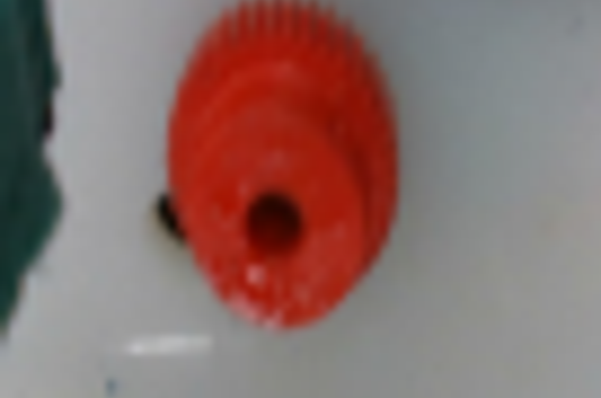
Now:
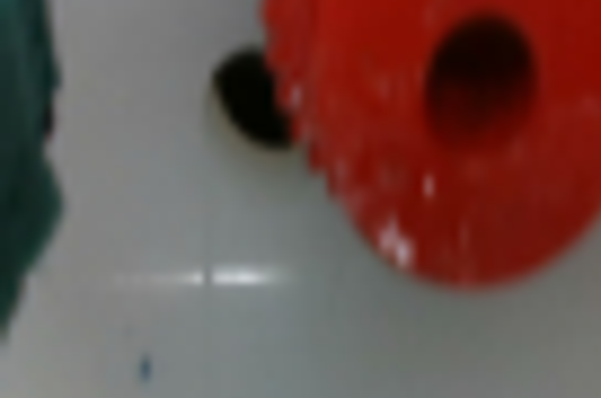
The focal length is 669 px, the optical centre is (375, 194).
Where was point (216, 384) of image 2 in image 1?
out of view
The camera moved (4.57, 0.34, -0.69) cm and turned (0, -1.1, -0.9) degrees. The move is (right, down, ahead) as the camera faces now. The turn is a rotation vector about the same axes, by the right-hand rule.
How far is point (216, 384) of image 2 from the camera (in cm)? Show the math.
In image 1: out of view, so can't triangulate
Depth by eye ≈ 33.7 cm
